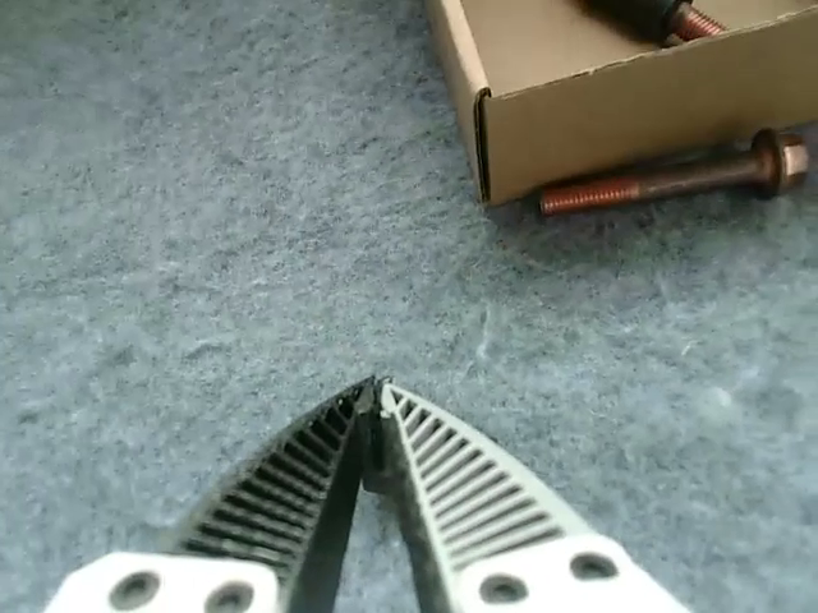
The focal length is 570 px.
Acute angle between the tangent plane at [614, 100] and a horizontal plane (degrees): 90°
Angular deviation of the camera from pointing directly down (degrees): 26°
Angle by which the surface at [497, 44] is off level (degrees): 1°
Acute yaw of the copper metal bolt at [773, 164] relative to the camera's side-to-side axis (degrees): 2°
